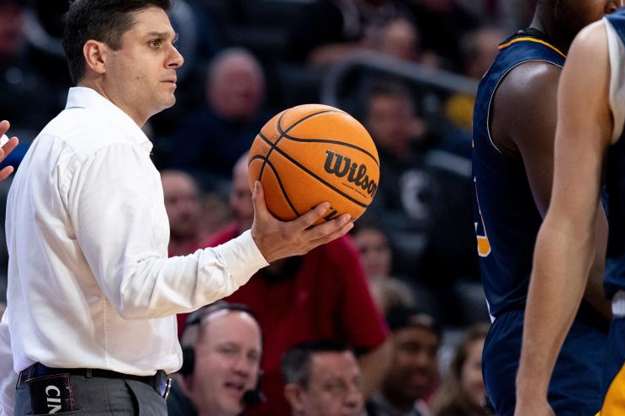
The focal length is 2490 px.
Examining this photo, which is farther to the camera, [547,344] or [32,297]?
[32,297]

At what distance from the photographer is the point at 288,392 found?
10.6 meters

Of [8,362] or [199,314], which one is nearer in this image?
[8,362]

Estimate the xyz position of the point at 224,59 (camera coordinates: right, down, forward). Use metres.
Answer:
(-0.60, -1.02, 17.05)

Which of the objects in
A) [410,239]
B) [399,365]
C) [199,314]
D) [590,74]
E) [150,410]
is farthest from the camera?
[410,239]

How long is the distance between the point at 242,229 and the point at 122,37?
17.0 ft

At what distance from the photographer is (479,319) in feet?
52.5

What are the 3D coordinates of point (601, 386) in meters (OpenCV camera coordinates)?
(0.62, 0.39, 5.38)

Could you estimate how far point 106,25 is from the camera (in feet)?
20.1

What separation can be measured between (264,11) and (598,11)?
16.2 metres

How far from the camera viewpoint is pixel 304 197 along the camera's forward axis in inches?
236

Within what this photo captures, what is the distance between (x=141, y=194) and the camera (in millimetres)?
5586

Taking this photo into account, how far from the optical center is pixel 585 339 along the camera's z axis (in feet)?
18.6

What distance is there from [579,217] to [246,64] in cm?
1224

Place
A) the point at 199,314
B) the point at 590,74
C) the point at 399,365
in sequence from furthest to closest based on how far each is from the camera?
1. the point at 399,365
2. the point at 199,314
3. the point at 590,74

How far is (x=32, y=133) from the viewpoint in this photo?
667 inches

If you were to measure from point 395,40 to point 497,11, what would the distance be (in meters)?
3.74

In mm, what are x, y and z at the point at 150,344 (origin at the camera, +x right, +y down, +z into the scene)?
(-377, 318, 5775)

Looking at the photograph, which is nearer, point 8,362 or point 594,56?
point 594,56

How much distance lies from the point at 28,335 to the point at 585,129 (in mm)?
1607

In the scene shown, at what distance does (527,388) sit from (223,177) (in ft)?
39.6

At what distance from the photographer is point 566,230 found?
4.76 m

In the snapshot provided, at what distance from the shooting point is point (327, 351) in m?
10.7
